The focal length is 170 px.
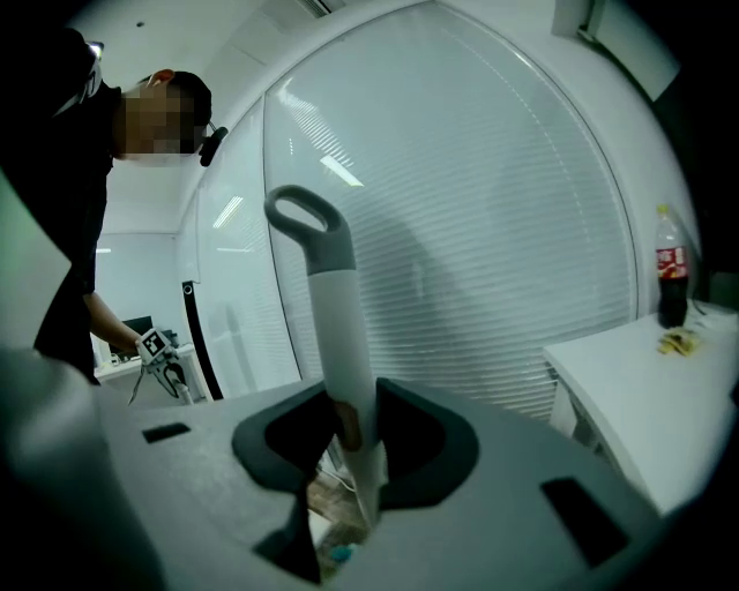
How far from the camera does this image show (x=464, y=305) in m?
0.379

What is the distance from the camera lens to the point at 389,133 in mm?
392

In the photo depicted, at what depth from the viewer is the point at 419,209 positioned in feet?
1.298

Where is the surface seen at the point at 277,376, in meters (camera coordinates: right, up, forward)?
(-0.441, -0.407, 0.761)

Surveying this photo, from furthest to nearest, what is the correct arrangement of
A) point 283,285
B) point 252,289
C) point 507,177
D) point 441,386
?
point 252,289
point 283,285
point 441,386
point 507,177

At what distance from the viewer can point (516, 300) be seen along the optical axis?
0.324 metres

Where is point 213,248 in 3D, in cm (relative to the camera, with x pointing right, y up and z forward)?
(-105.4, 31.3, 94.5)

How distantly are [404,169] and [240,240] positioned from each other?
0.838 m

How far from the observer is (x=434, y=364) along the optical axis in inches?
16.75

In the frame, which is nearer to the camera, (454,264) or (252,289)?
(454,264)

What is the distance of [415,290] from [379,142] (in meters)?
0.437

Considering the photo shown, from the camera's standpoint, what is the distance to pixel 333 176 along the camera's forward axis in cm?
48.9

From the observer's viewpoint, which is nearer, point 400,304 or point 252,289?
point 400,304

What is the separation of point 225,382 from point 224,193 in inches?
58.86

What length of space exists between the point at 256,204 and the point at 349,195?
514 millimetres

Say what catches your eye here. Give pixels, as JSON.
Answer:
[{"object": "cola bottle", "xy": [671, 271]}, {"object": "handle", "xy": [338, 336]}]

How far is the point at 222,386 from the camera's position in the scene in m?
1.269

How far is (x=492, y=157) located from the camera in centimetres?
29.6
